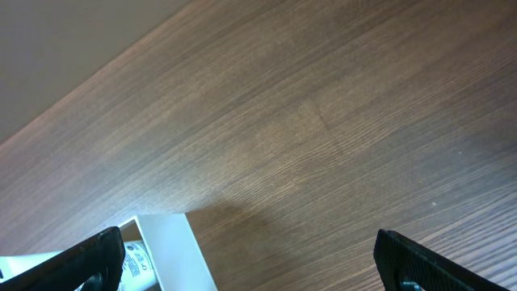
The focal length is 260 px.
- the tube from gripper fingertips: 22.1 centimetres
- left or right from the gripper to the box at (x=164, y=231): left
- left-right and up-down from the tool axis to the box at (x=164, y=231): 11.3 centimetres to the left, then 15.7 centimetres down
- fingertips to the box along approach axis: 17.3 centimetres
